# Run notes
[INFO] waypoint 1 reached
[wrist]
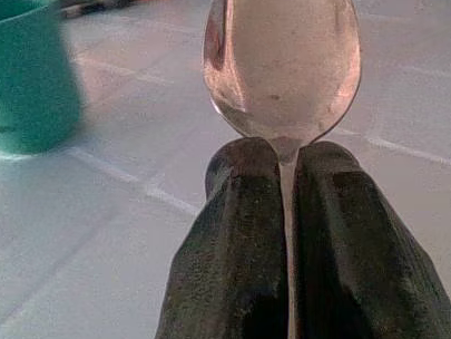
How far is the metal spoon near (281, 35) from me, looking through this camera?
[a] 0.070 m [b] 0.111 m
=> b
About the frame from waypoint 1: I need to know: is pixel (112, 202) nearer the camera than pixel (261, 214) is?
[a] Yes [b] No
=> b
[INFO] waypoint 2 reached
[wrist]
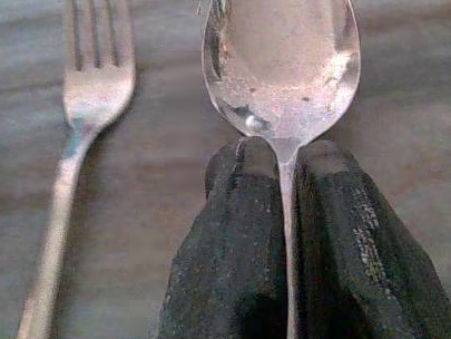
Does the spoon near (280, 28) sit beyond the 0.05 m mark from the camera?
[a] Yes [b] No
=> a
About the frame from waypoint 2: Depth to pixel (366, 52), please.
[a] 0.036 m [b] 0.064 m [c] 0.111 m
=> c
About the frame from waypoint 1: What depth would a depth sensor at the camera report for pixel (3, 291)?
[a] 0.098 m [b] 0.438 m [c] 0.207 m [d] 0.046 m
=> c
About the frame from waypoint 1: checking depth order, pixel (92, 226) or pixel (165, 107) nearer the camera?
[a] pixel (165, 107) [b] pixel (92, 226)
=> b
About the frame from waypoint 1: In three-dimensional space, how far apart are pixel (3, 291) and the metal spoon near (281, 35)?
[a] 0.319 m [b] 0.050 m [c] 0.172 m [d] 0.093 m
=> c
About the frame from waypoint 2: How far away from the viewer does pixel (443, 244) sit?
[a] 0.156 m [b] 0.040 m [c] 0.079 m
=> c
